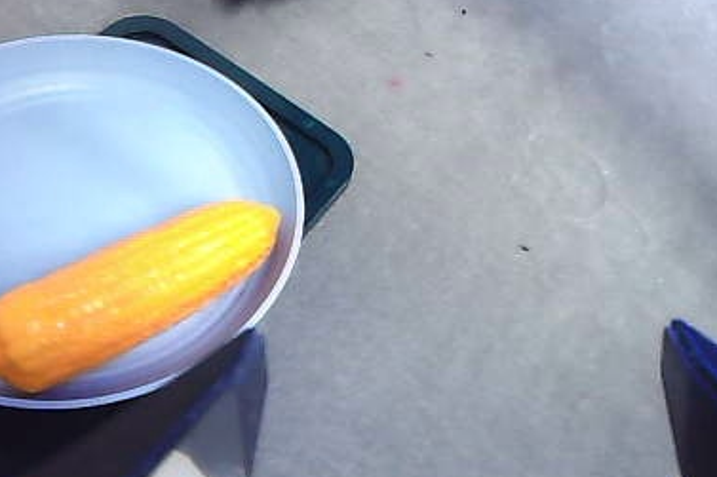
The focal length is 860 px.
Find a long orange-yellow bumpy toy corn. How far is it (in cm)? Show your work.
Pixel: (65, 322)
Edges: (109, 245), (150, 335)
Size in the image = √((150 - 109)² + (335 - 245)²) = 99 px
Real size ≈ 4.5 cm
Depth = focal length × real size / size in the image = 860 × 4.5 / 99 = 39.1 cm
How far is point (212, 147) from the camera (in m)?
0.476
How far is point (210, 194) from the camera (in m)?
0.464
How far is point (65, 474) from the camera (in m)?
0.083
